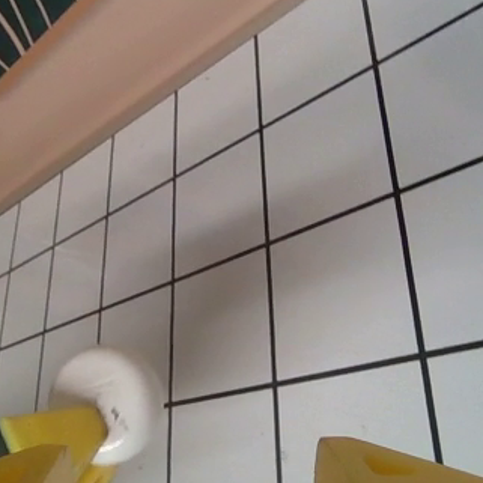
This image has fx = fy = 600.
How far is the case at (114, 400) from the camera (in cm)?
25.0
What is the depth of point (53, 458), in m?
0.084
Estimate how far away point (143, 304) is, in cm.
51.2
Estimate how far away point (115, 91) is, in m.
0.646
